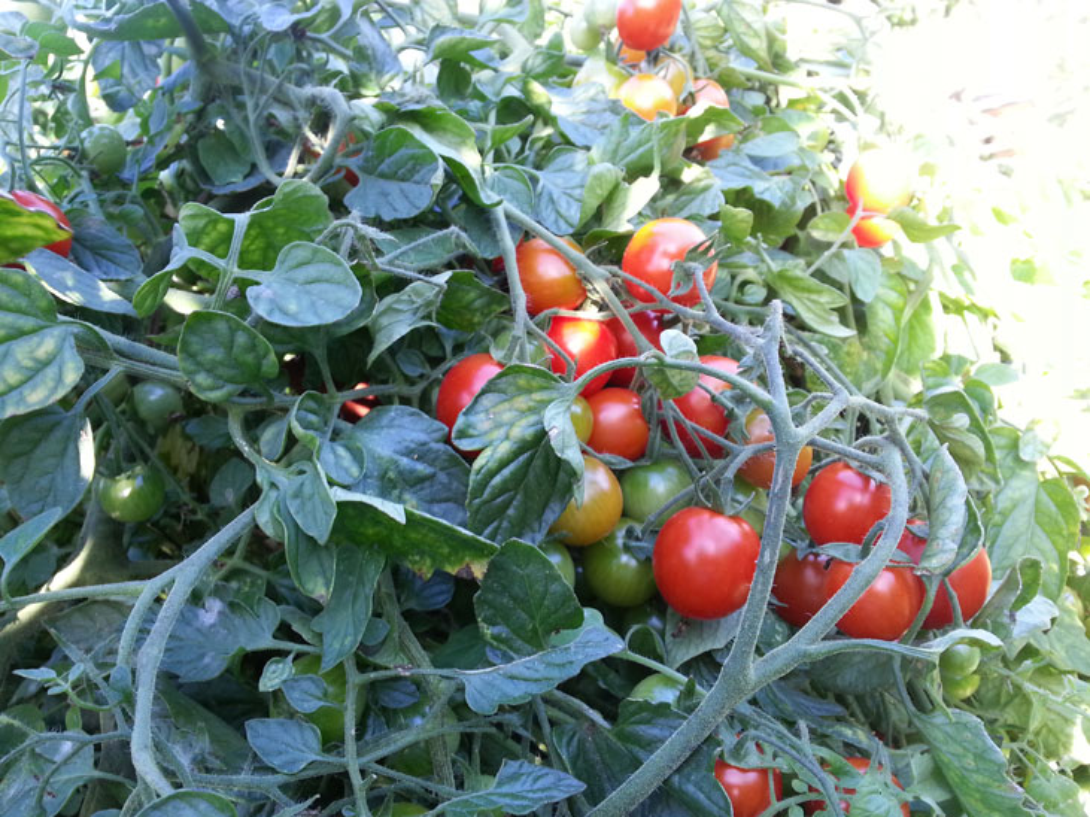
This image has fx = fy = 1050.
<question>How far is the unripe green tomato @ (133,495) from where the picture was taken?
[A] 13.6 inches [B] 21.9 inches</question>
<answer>A</answer>
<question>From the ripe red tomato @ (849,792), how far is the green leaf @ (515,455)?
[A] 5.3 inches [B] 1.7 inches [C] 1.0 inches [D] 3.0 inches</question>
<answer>A</answer>
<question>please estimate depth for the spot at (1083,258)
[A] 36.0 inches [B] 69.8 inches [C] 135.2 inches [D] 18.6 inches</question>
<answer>D</answer>
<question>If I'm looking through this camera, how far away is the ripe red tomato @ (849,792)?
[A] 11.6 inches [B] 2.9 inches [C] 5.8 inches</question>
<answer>A</answer>
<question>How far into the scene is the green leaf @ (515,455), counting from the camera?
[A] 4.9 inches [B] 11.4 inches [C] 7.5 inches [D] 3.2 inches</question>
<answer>B</answer>
